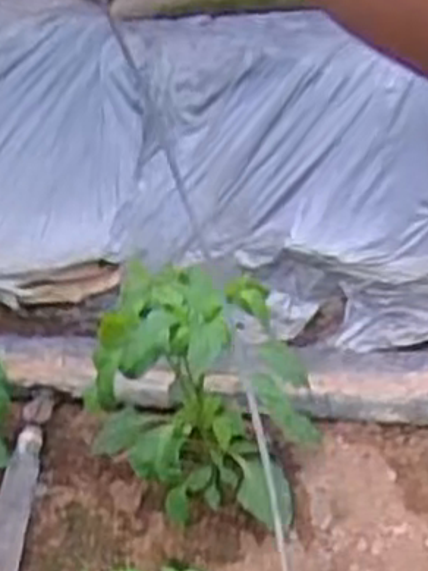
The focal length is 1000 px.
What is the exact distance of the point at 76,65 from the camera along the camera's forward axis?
171.6 cm

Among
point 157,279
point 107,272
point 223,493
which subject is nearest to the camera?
point 157,279

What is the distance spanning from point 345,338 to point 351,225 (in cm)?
21.2

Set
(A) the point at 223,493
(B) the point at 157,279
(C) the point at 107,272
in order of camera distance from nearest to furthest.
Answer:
(B) the point at 157,279 < (A) the point at 223,493 < (C) the point at 107,272

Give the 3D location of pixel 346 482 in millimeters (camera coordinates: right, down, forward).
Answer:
(205, 304, 1538)

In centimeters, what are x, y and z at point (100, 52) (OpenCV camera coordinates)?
(-19.3, -39.4, 171.8)

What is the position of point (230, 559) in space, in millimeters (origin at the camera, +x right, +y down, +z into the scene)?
(26, 430, 1556)

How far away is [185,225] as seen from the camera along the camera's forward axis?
5.839 feet

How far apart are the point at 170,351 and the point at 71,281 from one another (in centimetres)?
42.2

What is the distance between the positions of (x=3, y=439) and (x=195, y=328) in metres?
0.42

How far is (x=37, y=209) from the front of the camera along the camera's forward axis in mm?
1764

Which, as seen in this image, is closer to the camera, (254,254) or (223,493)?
(223,493)

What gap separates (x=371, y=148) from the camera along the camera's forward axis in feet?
5.94

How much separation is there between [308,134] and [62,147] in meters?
0.44

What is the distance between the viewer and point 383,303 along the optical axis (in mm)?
1808

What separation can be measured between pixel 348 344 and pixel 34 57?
738 millimetres

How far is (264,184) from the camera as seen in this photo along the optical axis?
71.70 inches

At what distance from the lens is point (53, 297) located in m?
1.75

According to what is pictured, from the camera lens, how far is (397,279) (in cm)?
181.6

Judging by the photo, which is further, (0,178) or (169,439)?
(0,178)

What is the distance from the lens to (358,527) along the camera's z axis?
147.3 centimetres

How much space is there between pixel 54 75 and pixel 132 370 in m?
0.62
